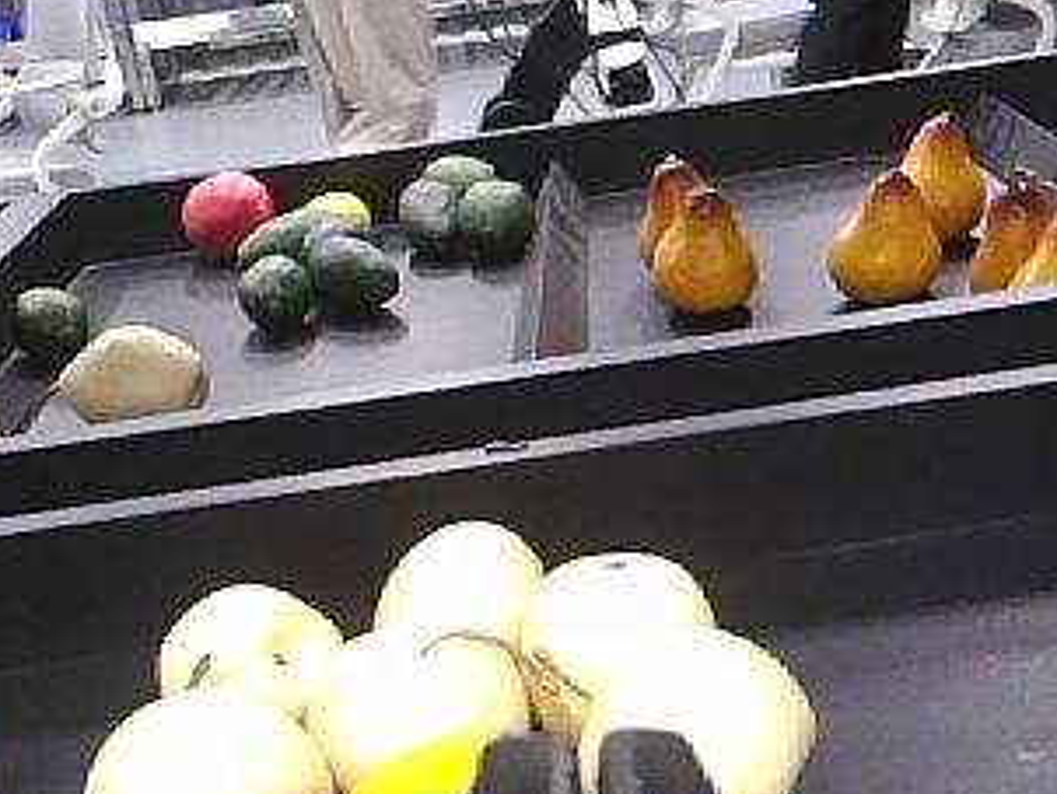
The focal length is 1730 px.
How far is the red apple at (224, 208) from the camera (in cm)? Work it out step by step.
True size ≈ 7.8 cm
Opposite edges: (192, 241), (254, 179)
Size in the image = √((254 − 192)² + (241 − 179)²) = 88 px
Depth = focal length × true size ÷ size in the image = 1730 × 7.8 ÷ 88 = 153.3 cm
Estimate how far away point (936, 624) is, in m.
0.77
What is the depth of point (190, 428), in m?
0.93
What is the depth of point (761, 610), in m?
0.80
